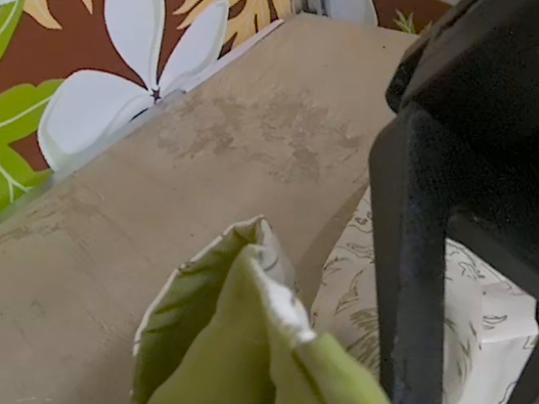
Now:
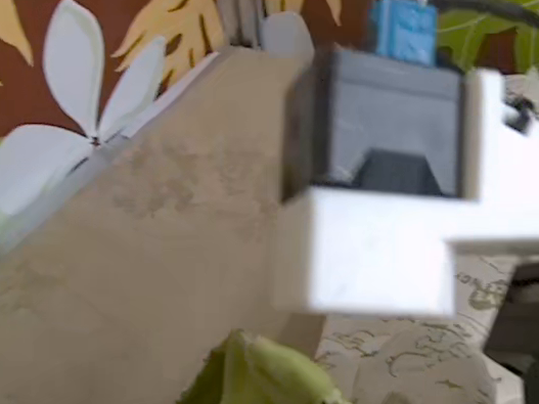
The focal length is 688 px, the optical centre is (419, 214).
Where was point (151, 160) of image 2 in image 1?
[200, 108]
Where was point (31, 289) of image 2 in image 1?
[71, 214]
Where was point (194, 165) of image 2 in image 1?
[239, 113]
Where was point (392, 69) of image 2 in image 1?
moved
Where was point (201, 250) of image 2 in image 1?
[232, 187]
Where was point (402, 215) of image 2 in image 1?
moved
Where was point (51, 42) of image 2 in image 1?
out of view
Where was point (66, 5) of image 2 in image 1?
out of view
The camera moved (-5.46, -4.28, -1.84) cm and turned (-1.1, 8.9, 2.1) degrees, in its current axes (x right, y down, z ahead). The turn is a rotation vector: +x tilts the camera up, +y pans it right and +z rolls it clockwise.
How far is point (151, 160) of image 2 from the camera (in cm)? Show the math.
Same point in image 1: (200, 108)
Lens distortion: small, but non-square pixels can throw off triangulation
Depth ≈ 54.2 cm
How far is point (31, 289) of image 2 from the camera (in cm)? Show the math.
Same point in image 1: (71, 214)
Lens distortion: small
With the camera's turn undone = (71, 214) rotated by (1.1, -8.9, -2.1) degrees = (-76, 216)
Shift in x = -76 - 31 = -107 px
Pixels from centre = -76 - 419 = -495 px
Depth = (focal length · move right - pixels from centre · move ahead) / shift = (688 · (-5.46) - (-495) · (-1.84)) / (-107) = (-3756.48 - 910.8) / (-107) = -4667.28 / (-107) = 43.6 cm
